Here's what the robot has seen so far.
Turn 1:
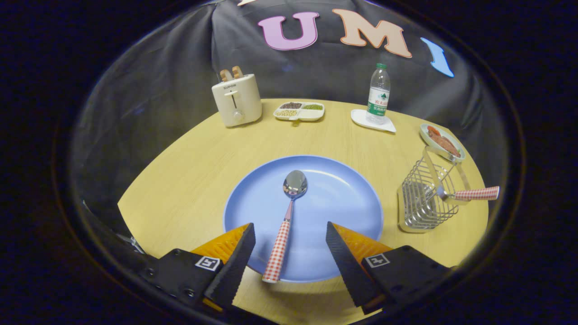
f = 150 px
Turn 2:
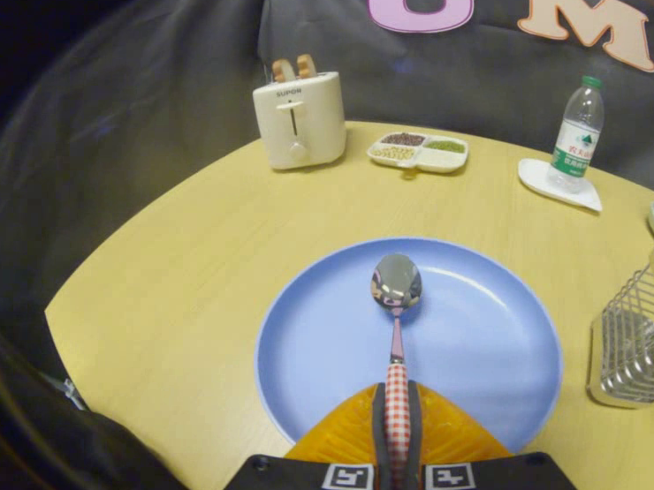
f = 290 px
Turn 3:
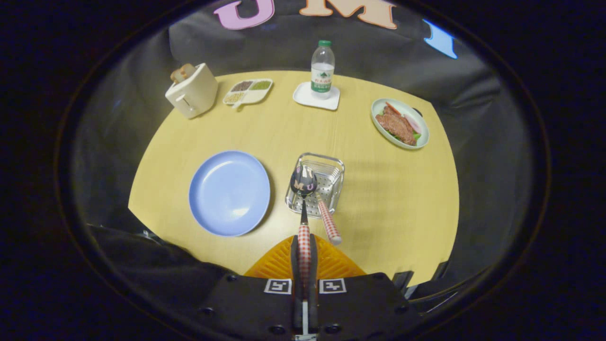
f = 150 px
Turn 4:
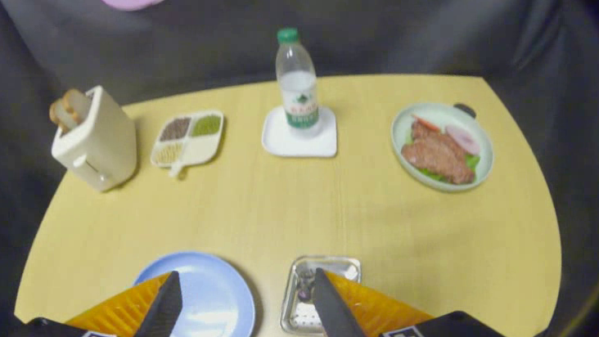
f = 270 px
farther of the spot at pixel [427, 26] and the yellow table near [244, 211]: the spot at pixel [427, 26]
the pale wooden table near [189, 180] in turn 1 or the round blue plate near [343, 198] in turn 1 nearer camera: the round blue plate
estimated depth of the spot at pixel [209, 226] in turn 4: 413mm
